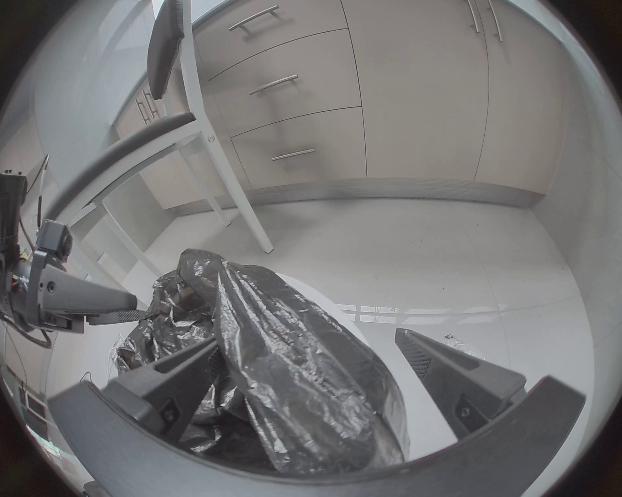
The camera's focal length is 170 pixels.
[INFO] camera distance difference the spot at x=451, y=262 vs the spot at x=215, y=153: 0.054 metres.
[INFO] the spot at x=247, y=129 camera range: 0.471 metres.
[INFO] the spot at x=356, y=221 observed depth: 0.546 metres.
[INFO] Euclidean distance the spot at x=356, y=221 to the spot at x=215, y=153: 0.451 metres.
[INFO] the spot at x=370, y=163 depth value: 0.479 metres.
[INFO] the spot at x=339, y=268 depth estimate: 0.431 metres.
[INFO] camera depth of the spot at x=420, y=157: 0.416 metres.
